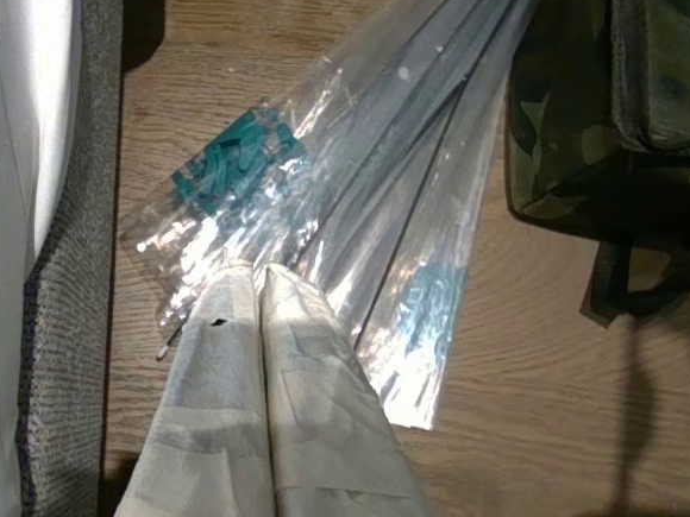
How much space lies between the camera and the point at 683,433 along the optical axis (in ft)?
2.29

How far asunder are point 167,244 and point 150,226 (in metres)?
0.02

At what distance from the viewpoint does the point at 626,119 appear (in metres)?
0.54

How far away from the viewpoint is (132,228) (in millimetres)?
608

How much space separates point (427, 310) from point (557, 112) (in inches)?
6.97

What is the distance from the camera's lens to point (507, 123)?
2.306ft

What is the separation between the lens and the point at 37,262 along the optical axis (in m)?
0.31

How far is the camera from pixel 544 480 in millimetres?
668

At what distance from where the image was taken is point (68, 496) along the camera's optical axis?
1.180 ft

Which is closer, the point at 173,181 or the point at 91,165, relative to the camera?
the point at 91,165

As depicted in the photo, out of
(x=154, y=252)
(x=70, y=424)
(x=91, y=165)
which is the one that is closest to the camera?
(x=70, y=424)

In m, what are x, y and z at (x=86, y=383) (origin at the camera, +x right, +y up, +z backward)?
(-0.144, -0.069, -0.405)

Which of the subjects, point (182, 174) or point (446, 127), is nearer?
point (182, 174)

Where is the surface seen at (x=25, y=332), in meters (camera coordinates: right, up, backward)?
(-0.135, -0.031, -0.305)

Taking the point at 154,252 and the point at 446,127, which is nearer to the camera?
the point at 154,252

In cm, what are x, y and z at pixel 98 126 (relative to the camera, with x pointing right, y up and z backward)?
(-14.0, 7.5, -42.4)

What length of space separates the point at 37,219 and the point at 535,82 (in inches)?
18.65

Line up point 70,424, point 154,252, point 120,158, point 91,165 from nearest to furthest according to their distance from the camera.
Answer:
point 70,424
point 91,165
point 154,252
point 120,158

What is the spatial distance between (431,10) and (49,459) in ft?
1.68

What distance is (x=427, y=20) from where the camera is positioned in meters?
0.68

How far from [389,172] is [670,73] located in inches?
7.92

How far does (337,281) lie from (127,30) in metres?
0.29

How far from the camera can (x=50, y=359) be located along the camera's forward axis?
0.32 m
